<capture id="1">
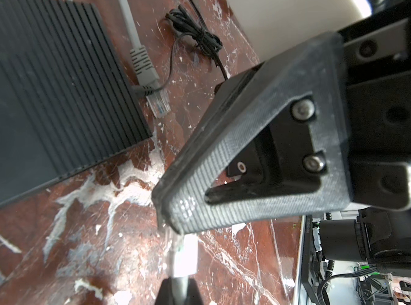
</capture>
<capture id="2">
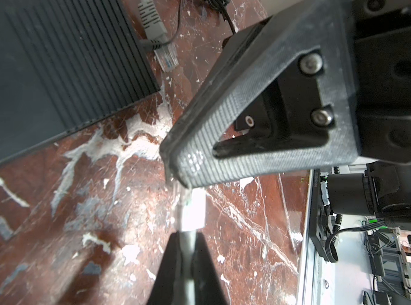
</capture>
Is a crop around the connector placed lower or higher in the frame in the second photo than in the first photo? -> higher
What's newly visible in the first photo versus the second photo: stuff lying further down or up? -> up
